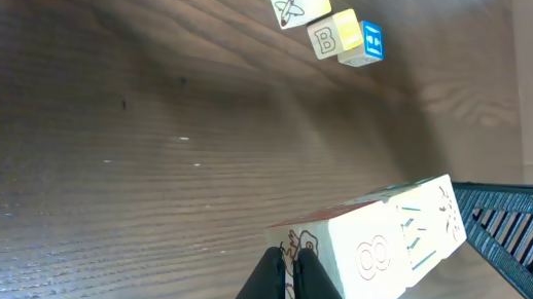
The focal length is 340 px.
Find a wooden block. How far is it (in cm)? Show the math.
Pixel: (334, 33)
Opposite edges: (311, 43), (358, 25)
Size in pixels = √((358 − 311)² + (43 − 25)²) = 50 px
Real size ≈ 4.1 cm
Depth = focal length × real size / size in pixels = 340 × 4.1 / 50 = 27.9 cm
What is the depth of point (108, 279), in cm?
16.7
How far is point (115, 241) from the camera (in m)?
0.17
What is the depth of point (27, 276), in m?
0.14
